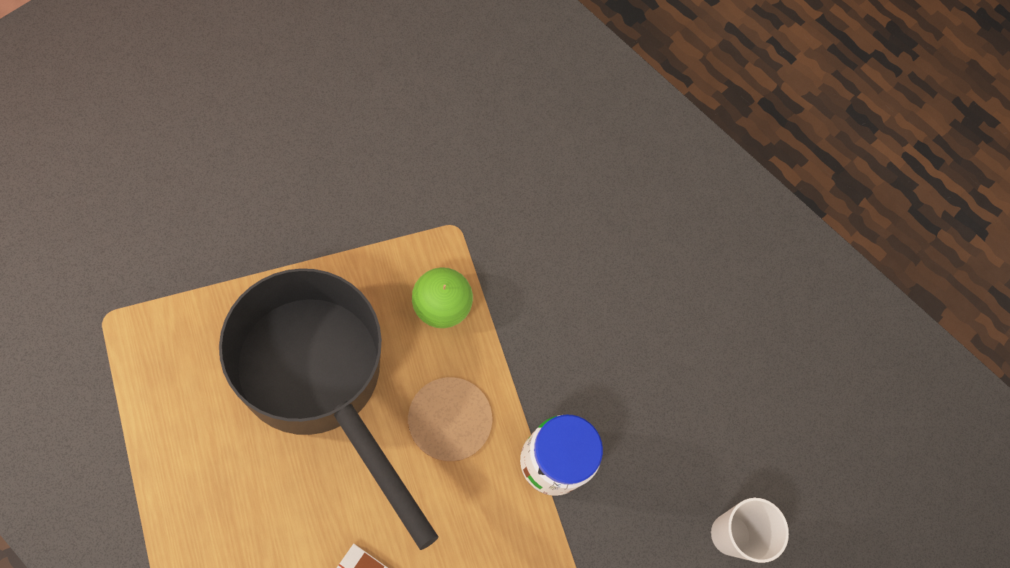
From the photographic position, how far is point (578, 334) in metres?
1.067

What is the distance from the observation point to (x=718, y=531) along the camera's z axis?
97.3 centimetres

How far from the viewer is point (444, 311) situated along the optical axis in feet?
3.255

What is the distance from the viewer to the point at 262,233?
105.9cm

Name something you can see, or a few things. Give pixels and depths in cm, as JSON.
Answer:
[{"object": "pot", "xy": [314, 368], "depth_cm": 100.6}, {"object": "coaster", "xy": [449, 419], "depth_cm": 100.6}]

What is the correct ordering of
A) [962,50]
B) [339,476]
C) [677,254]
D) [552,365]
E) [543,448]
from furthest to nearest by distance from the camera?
[962,50], [677,254], [552,365], [339,476], [543,448]

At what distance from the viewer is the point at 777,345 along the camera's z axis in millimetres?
1096

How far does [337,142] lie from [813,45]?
147.4cm

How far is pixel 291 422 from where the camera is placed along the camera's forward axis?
898mm

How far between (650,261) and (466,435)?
0.329 metres

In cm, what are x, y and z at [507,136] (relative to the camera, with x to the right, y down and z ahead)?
(0.3, -19.6, 114.8)

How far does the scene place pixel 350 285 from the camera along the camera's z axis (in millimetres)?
951

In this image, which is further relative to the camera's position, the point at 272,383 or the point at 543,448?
the point at 272,383

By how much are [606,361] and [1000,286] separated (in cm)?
136.2

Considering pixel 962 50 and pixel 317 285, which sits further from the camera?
pixel 962 50

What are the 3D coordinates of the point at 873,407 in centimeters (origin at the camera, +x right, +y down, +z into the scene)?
(46.3, 15.6, 108.4)

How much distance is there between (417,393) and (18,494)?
0.439 metres

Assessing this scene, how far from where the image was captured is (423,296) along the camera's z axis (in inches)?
39.14
